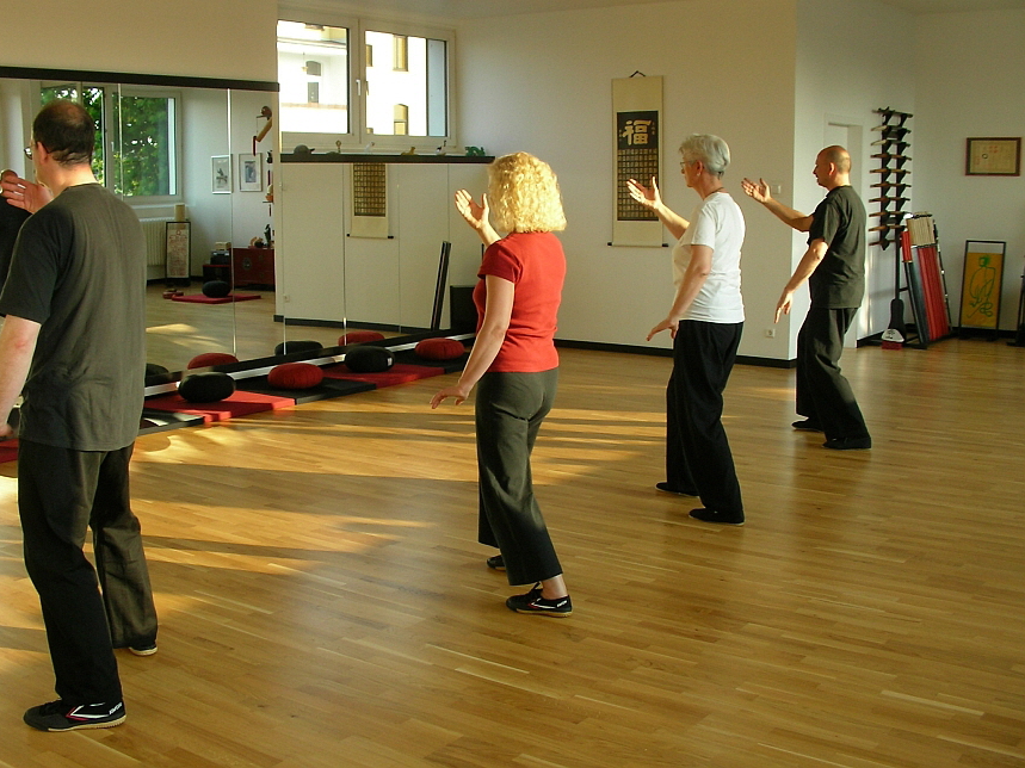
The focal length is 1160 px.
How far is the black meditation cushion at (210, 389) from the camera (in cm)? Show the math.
Edges: (177, 390), (235, 385)
Physical size ≈ 34.5 cm
Size in pixels = sqrt((235 - 177)^2 + (390 - 385)^2) = 58 px
Depth = focal length * physical size / size in pixels = 1160 * 34.5 / 58 = 690.0 cm
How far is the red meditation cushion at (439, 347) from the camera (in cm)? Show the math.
Edges: (414, 349), (464, 349)
Physical size ≈ 37.4 cm
Size in pixels = 464 - 414 = 50 px
Depth = focal length * physical size / size in pixels = 1160 * 37.4 / 50 = 867.7 cm
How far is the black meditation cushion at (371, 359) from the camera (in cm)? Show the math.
Edges: (343, 359), (393, 359)
Physical size ≈ 34.5 cm
Size in pixels = 393 - 343 = 50 px
Depth = focal length * physical size / size in pixels = 1160 * 34.5 / 50 = 800.4 cm
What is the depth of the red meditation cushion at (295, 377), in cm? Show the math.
Edges: (267, 376), (323, 376)
Physical size ≈ 35.8 cm
Size in pixels = 323 - 267 = 56 px
Depth = focal length * physical size / size in pixels = 1160 * 35.8 / 56 = 741.6 cm
